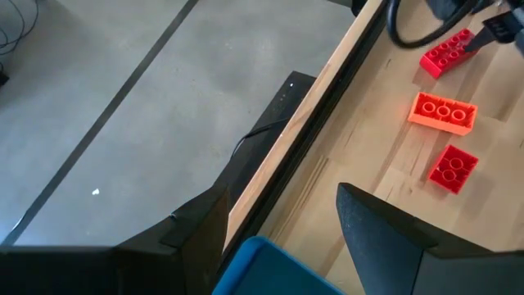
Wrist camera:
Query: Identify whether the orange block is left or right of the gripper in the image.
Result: Right.
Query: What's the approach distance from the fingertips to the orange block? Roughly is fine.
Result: 22 cm.
